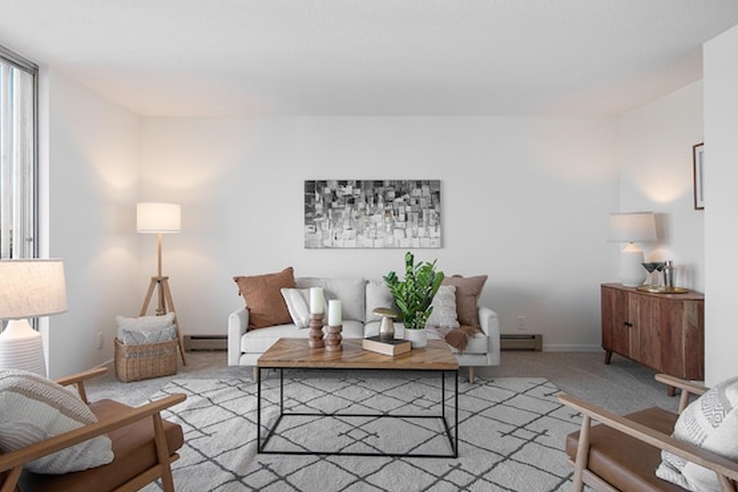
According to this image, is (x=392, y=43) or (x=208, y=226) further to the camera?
(x=208, y=226)

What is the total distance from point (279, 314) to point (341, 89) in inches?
81.4

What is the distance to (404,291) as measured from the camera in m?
2.68

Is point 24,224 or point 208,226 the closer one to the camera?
point 24,224

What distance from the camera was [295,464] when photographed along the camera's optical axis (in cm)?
219

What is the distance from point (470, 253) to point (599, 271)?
1.38 metres

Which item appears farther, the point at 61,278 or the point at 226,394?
the point at 226,394

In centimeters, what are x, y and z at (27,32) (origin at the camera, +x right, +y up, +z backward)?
(-219, 137, -264)

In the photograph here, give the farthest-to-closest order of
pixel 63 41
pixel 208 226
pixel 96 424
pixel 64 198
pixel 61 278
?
pixel 208 226, pixel 64 198, pixel 63 41, pixel 61 278, pixel 96 424

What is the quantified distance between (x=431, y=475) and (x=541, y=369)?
7.24ft

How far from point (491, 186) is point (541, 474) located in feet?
9.92

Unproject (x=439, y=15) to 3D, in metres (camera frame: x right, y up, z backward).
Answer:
(0.41, 1.35, -2.48)

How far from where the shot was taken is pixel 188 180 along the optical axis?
14.7 ft

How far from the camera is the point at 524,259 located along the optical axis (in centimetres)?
454

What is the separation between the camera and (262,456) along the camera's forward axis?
2.27m

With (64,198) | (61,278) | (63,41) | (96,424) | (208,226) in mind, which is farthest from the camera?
(208,226)

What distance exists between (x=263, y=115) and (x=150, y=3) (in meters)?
2.08

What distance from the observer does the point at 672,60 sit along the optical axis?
124 inches

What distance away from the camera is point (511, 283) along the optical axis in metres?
4.54

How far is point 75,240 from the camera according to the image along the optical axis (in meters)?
3.43

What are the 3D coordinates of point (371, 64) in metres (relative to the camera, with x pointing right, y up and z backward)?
(0.02, 1.37, -3.18)

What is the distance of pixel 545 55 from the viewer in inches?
120

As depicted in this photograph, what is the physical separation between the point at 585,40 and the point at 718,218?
1.45 m
